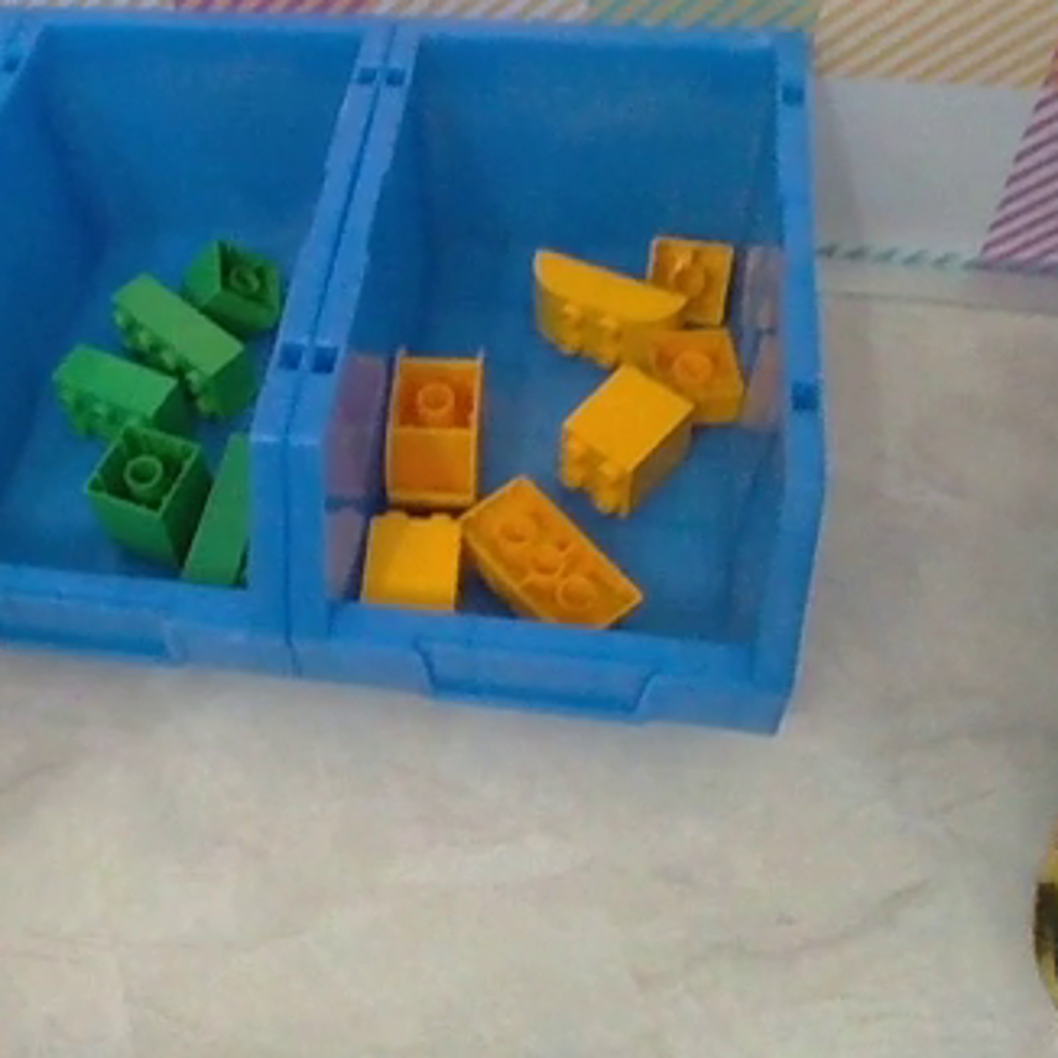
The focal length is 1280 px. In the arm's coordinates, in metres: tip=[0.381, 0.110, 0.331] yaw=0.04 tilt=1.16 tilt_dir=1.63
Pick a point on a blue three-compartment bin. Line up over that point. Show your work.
Blue three-compartment bin: pixel (530, 673)
Spot straight below the gripper: below the picture
Gap right in the picture ≈ 0.026 m
Gap up in the picture ≈ 0.157 m
Picture right, in the arm's axes = (cos(yaw), sin(yaw)) = (cos(0.04), sin(0.04)) = (0.999, 0.040)
Picture up, in the arm's axes = (-sin(yaw), cos(yaw)) = (-0.040, 0.999)
Move = gap right · picture right + gap up · picture up = 0.026 · (0.999, 0.040) + 0.157 · (-0.040, 0.999) = (0.020, 0.158) m
New position = tip + move = (0.381, 0.110) + (0.020, 0.158) = (0.401, 0.268) m
Length of the move = √(0.020² + 0.158²) = 0.159 m
Lined up before the move (within 0.02 m)? 0.159 ≥ 0.02, so no
